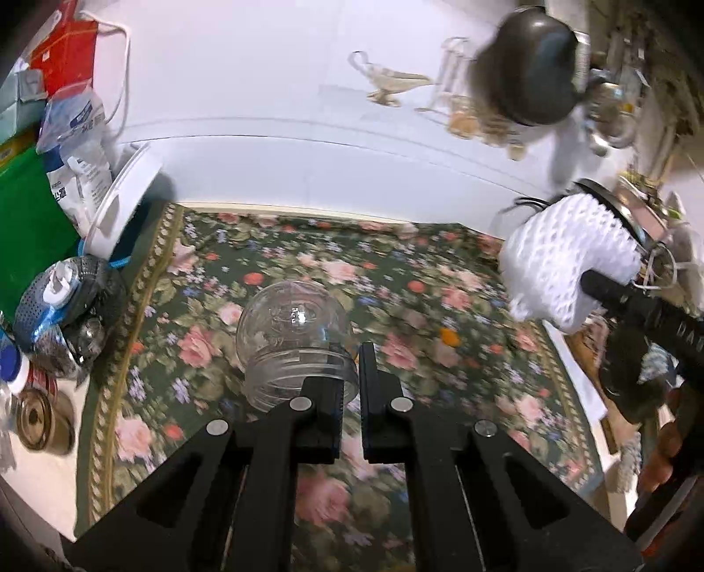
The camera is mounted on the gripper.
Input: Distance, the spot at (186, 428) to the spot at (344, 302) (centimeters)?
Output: I get 26.1 cm.
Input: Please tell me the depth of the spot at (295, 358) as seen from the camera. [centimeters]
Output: Around 11.8 cm.
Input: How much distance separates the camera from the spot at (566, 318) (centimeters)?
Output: About 13.6 cm.
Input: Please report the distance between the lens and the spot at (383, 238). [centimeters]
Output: Roughly 49.3 cm from the viewpoint.
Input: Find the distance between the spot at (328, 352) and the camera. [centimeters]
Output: That's 12.3 cm.
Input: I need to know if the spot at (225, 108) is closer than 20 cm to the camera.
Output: No.
